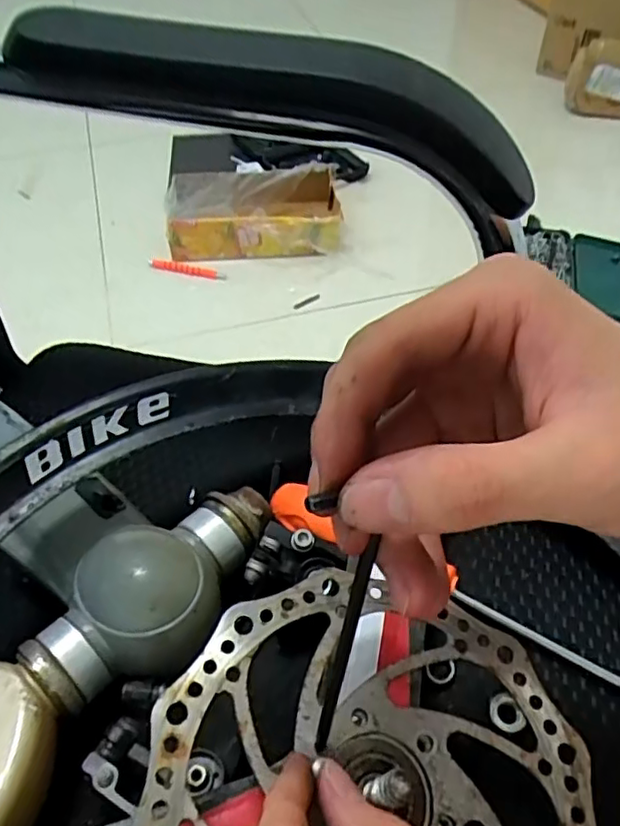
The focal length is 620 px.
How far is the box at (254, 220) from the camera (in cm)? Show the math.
Edges: (165, 220), (341, 208)
Actual size ≈ 35.9 cm
Size in the image = √((341 - 165)² + (220 - 208)²) = 176 px
Distance from the camera = focal length × actual size / size in the image = 620 × 35.9 / 176 = 126.5 cm
